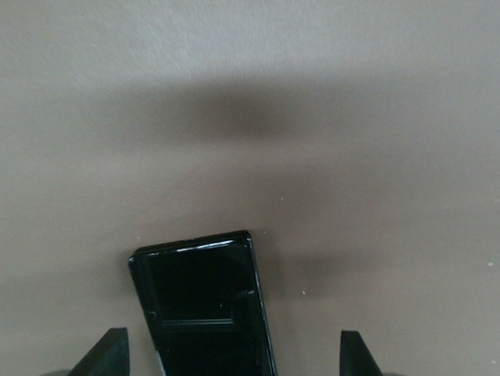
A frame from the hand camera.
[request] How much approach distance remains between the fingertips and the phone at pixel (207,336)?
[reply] about 0.052 metres
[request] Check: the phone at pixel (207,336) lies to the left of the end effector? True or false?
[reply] true
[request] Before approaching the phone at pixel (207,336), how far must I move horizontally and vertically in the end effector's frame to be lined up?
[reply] left: 0.021 metres and down: 0.024 metres
